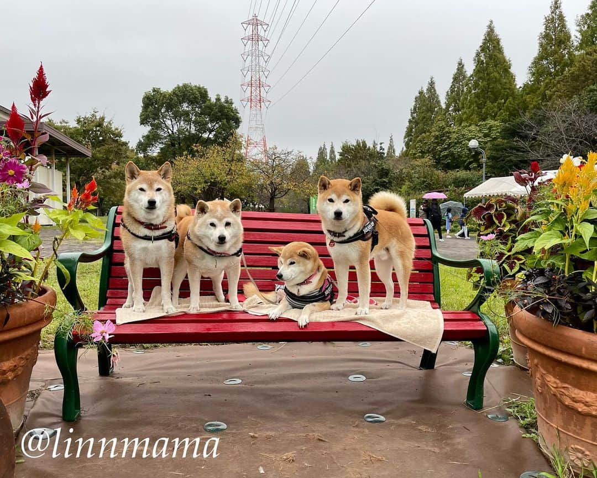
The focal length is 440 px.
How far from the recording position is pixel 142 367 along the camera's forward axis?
3.02 m

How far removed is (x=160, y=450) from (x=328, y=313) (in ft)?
3.51

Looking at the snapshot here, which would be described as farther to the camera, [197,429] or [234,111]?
[234,111]

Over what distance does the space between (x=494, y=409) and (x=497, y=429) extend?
0.78 feet

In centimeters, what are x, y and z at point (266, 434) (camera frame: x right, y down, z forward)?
(-15, 95, 212)

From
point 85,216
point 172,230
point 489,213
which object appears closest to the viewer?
point 85,216

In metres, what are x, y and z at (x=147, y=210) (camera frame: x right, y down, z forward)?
(-0.84, -0.16, 2.42)

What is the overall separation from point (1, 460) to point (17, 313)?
648mm

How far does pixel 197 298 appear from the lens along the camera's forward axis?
8.46ft

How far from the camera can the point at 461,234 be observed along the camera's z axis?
15969mm

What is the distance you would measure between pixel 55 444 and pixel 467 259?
2.40m

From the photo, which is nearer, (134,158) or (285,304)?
(285,304)

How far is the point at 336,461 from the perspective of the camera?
190 cm

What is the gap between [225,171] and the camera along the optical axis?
21047mm

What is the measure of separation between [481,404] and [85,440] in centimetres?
203

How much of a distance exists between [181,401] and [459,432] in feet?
4.91

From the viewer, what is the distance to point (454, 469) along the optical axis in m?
1.84

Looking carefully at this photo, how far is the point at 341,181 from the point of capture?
8.24 ft

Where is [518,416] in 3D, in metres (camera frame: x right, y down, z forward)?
(1.15, 0.93, 2.29)

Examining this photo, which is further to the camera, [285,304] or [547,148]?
[547,148]

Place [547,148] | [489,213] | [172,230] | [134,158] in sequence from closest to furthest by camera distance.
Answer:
[172,230] < [489,213] < [547,148] < [134,158]

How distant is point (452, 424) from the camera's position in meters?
2.24

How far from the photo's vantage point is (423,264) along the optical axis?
3.12 meters
